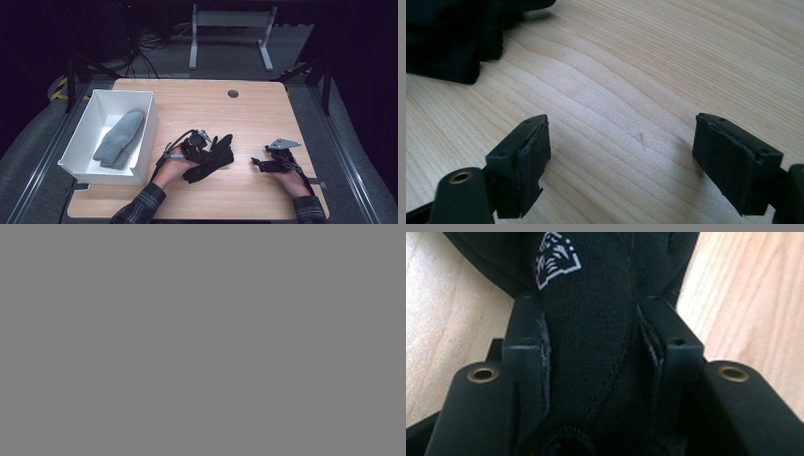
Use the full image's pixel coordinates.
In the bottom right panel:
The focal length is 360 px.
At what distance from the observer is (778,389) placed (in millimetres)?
149

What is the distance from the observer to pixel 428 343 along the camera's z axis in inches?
4.35

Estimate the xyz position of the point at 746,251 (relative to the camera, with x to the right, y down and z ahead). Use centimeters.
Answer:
(6.0, -4.0, 15.9)

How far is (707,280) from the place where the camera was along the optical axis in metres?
0.15

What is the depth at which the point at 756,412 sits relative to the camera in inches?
2.69

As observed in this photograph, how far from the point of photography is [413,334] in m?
0.11

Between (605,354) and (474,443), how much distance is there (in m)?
0.04

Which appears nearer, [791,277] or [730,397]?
[730,397]

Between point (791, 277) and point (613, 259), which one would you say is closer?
point (613, 259)

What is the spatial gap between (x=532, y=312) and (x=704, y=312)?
0.08 metres

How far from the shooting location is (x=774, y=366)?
0.15m

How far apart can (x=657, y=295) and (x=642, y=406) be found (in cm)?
3.8

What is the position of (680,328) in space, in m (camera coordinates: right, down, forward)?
(0.018, -0.004, 0.089)

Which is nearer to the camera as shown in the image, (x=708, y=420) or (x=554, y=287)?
(x=708, y=420)

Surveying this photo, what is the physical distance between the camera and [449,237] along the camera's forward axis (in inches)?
4.31

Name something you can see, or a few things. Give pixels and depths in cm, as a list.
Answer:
- glove (585, 252): 9.8 cm

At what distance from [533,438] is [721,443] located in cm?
4.3

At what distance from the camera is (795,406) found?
0.492 ft
